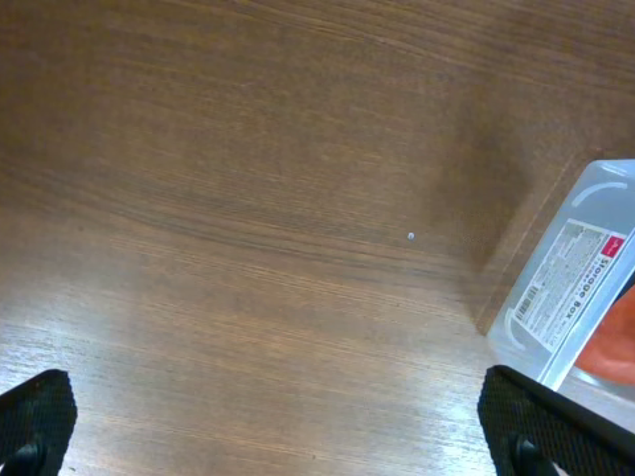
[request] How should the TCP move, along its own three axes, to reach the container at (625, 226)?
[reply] 0.199 metres to the right, 0.029 metres down, 0.153 metres forward
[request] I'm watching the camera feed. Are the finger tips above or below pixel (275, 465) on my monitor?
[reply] above
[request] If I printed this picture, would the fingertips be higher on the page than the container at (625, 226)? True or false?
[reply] false
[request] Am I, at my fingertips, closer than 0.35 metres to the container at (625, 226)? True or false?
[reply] true
